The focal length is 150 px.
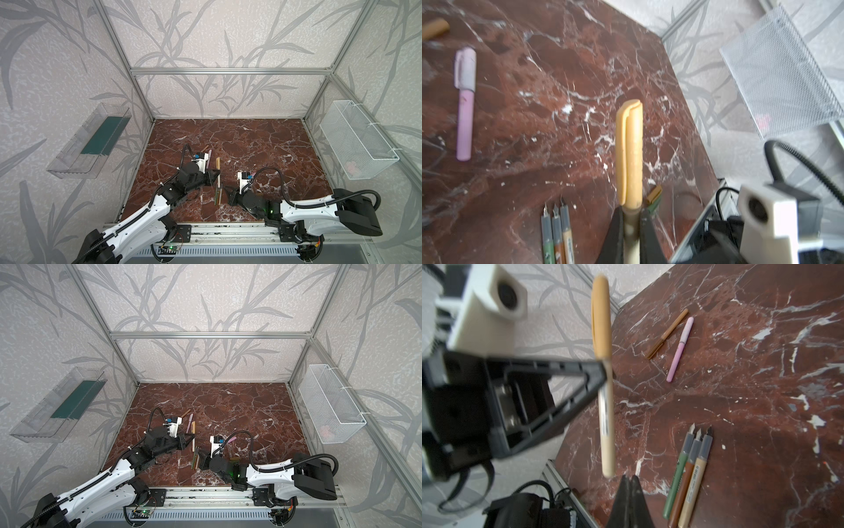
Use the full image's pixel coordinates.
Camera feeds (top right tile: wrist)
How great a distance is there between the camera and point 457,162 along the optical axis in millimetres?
166

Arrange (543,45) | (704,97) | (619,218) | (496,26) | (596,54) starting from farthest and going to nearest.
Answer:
(704,97) → (596,54) → (543,45) → (496,26) → (619,218)

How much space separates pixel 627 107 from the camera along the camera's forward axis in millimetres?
76

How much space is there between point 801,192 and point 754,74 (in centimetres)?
58.1

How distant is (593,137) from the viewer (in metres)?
0.293

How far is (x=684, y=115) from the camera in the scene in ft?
2.057

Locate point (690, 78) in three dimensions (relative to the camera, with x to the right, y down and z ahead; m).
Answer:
(0.293, -0.244, 0.738)

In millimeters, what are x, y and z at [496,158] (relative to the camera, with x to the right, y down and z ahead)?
(-173, 33, 188)

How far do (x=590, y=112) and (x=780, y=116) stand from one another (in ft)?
2.070

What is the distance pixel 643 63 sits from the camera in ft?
1.750

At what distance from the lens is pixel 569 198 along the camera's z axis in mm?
229

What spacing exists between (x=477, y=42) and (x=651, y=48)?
0.554 m

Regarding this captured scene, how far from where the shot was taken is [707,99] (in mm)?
696

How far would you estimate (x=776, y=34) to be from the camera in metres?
0.494

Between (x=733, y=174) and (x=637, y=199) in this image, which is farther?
(x=733, y=174)

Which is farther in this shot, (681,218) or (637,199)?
(681,218)

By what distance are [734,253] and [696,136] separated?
20.56 inches
